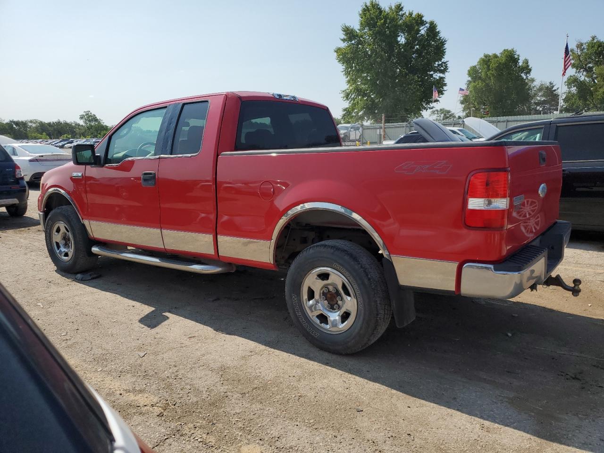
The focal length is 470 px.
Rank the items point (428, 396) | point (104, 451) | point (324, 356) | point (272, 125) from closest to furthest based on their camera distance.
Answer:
1. point (104, 451)
2. point (428, 396)
3. point (324, 356)
4. point (272, 125)

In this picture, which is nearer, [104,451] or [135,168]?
[104,451]

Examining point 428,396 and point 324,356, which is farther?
point 324,356

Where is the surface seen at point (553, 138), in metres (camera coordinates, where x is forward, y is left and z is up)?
(6.64, -3.56, 1.25)

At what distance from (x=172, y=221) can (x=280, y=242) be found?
1.14 meters

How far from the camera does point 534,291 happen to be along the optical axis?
482 cm

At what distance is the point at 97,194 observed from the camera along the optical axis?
16.9 ft

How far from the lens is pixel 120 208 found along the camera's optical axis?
16.1 ft

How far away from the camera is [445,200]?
286 centimetres

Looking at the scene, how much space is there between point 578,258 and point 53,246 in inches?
258

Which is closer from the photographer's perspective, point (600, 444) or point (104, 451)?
point (104, 451)

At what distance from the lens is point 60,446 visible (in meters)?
0.82

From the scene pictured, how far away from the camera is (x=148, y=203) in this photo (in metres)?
4.61

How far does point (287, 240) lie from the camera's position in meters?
4.05

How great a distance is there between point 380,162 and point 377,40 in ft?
185

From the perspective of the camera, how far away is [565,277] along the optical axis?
203 inches

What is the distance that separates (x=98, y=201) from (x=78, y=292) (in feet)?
3.29

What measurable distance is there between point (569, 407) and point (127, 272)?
4883 millimetres

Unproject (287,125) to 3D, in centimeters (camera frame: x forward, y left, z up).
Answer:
(473, 15, 102)

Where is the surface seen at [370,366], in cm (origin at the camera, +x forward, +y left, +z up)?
(334, -49, -100)

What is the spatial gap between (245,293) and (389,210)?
7.73ft

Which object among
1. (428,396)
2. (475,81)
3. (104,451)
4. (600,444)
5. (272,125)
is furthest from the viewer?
(475,81)

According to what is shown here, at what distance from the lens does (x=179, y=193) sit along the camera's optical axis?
4.29 metres
